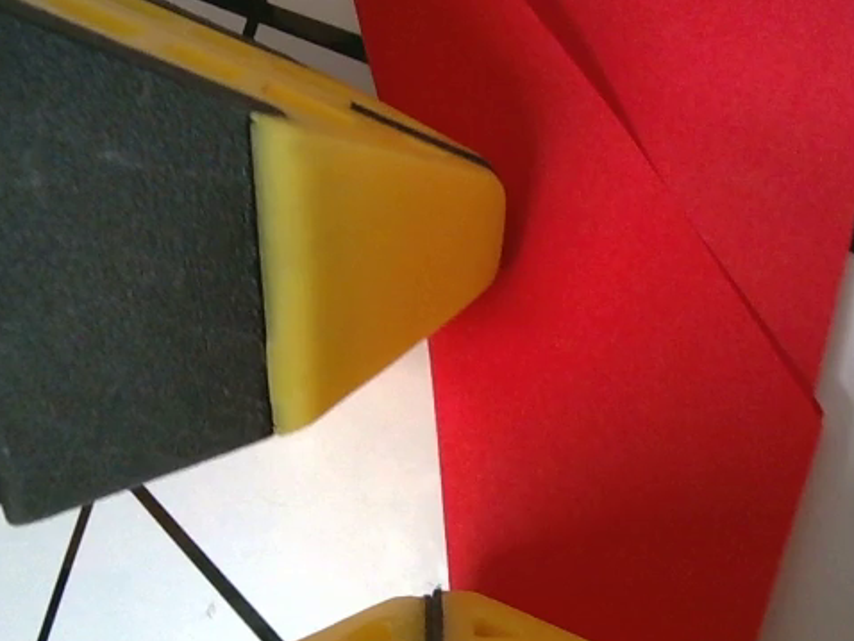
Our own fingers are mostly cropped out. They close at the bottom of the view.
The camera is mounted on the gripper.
Operator: Does the end effector have to travel left to line up with the paper @ (653, 297)? (Y/N)
Robot: N.
Operator: What's the distance to the paper @ (653, 297) from the camera position? Use a full sentence.
Robot: The z-distance from the camera to the paper @ (653, 297) is 3.5in.
